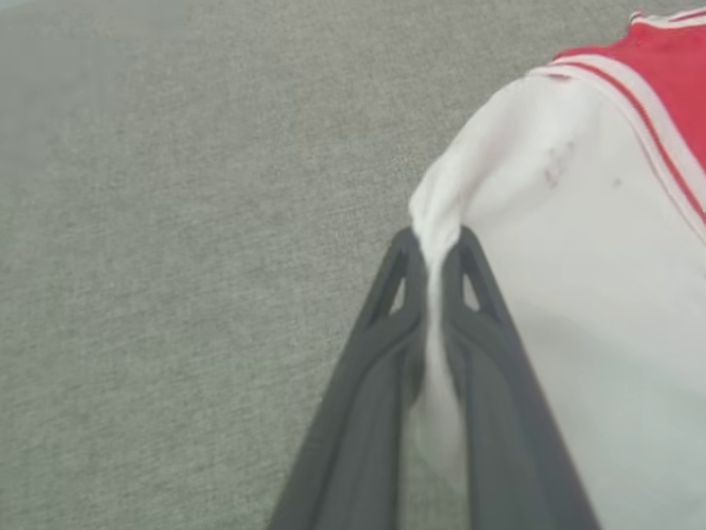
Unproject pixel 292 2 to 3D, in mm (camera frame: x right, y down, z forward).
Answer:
(-32, -135, 270)

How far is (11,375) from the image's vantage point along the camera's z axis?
8.04 inches

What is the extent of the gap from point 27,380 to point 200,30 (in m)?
0.18

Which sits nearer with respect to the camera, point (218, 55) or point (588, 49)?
point (588, 49)

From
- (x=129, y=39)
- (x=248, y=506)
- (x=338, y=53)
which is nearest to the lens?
(x=248, y=506)

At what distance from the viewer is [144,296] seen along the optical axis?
20.4cm

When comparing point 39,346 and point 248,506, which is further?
point 39,346

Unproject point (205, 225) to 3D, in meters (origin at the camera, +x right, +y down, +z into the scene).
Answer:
(-0.054, -0.015, 0.211)

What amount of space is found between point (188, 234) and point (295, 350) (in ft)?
0.22

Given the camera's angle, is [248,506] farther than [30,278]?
No

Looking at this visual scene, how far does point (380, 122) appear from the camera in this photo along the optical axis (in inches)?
8.37

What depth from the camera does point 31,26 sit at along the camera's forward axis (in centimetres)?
31.9

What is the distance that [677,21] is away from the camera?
19.8 cm

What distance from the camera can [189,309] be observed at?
0.20m

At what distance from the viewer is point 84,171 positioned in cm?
24.2

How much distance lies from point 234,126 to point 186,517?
14.5cm

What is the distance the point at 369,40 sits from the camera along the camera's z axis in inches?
9.40

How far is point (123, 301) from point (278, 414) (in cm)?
7.3

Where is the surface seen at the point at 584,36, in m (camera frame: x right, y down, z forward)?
(0.099, -0.100, 0.208)

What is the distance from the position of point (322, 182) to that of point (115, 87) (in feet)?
0.42

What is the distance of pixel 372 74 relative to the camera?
22.7 cm

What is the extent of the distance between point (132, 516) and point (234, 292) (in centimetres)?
7.0

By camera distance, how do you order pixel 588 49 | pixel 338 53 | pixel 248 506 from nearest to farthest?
pixel 248 506
pixel 588 49
pixel 338 53
